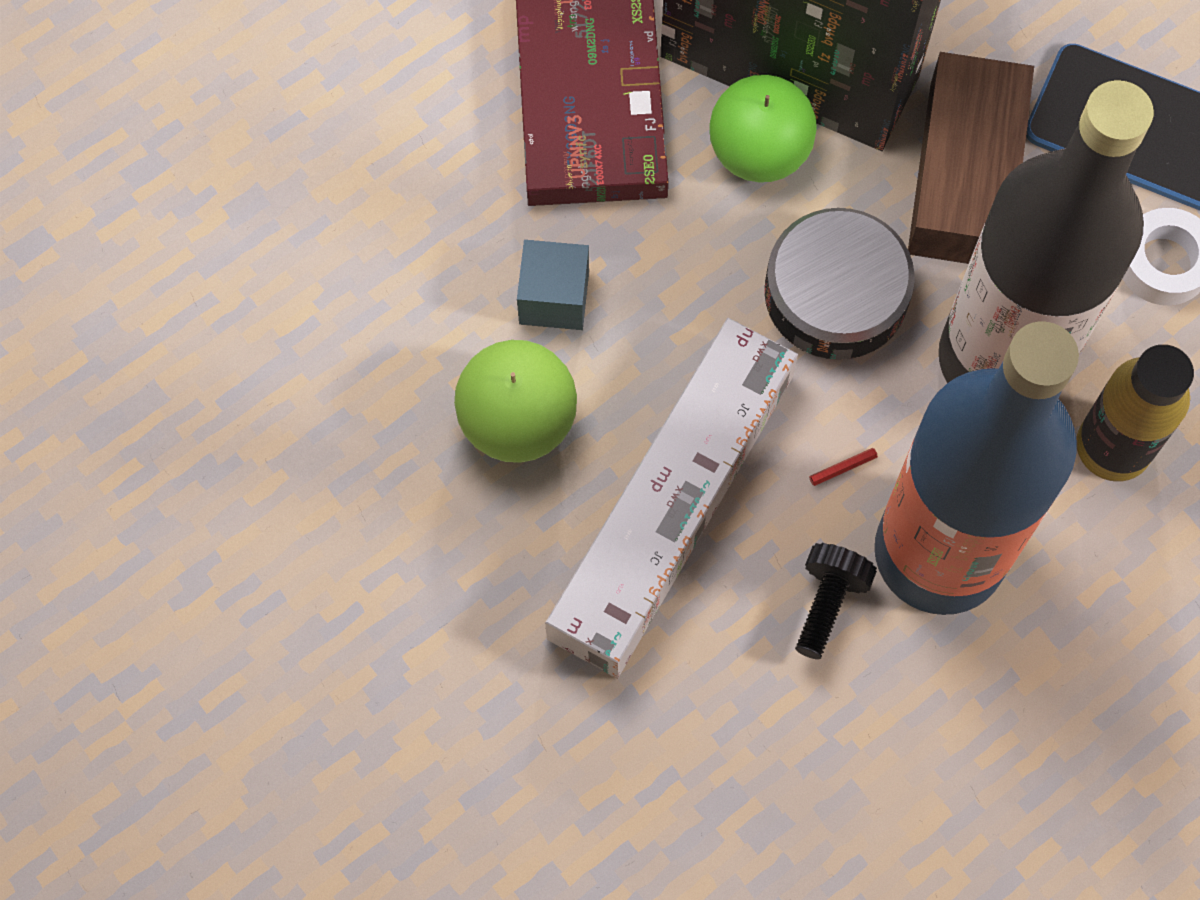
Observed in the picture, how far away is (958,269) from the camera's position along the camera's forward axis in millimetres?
1274

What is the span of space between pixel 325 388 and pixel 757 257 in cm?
26.7

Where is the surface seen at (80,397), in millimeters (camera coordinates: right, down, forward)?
(-303, -31, 1248)

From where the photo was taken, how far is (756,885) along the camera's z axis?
1.155 m

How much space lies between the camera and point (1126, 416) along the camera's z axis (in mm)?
1150

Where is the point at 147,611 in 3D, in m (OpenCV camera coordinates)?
(-0.255, 0.091, 1.205)

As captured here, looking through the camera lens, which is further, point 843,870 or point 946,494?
point 843,870

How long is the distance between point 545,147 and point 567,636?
0.994ft

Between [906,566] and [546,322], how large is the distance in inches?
10.22

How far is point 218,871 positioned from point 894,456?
44.4 centimetres

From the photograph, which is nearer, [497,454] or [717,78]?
[497,454]

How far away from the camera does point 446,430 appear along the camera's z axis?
1241mm

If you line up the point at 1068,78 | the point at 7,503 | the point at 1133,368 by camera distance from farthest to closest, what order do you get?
1. the point at 1068,78
2. the point at 7,503
3. the point at 1133,368

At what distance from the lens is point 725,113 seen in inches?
49.29

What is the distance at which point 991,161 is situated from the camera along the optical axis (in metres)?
1.254

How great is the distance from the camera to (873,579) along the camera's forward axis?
1.191m

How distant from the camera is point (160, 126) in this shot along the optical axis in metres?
1.306
